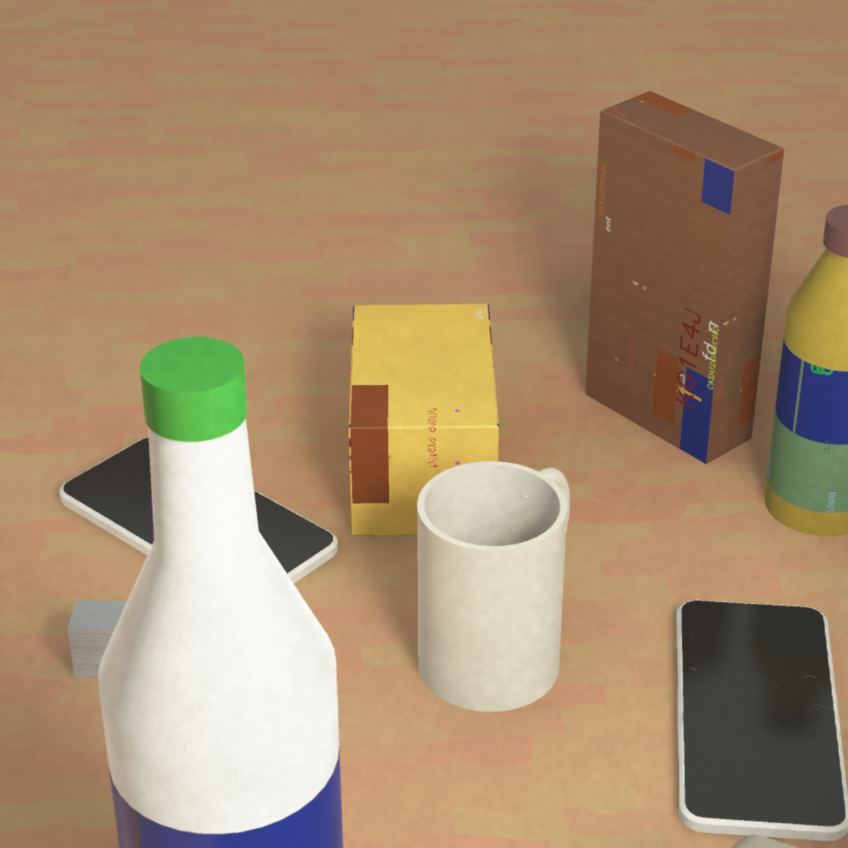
Estimate depth: the phone @ <758, 722>. Use centimeters. No need to be exact.
Depth: 85 cm.

What's the depth of the bottle @ <215, 642> in this frame? Use centimeters. No need to be exact.
Depth: 58 cm.

What's the distance between the phone @ <758, 722> and the box @ <416, 405>? Use centimeters. No need to be exact.
About 23 cm, straight-line.

